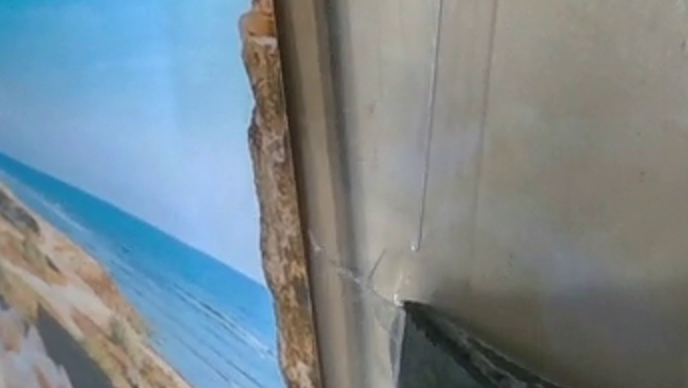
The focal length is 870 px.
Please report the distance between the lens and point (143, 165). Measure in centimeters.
I'd estimate 22.0 cm.

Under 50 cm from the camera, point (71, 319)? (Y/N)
Y

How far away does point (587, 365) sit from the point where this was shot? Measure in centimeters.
It's 12.3 cm away.

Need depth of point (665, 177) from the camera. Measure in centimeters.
It's roughly 10.5 cm from the lens.

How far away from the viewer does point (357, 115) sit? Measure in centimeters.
It's 14.6 cm away.

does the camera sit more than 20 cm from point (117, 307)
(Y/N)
Y

